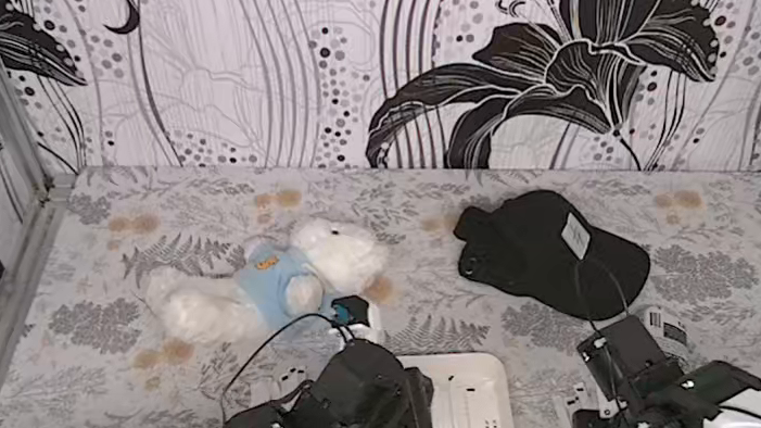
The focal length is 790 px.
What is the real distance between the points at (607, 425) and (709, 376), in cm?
16.0
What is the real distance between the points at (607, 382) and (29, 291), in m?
0.82
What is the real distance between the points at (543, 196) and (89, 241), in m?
0.67
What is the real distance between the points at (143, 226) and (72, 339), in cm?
21.1
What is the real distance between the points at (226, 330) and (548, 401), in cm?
40.8
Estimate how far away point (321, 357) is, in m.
1.03
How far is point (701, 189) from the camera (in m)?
1.23
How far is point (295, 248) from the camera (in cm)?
103.8
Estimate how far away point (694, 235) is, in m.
1.17
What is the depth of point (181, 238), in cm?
117.2
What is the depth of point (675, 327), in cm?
102.2
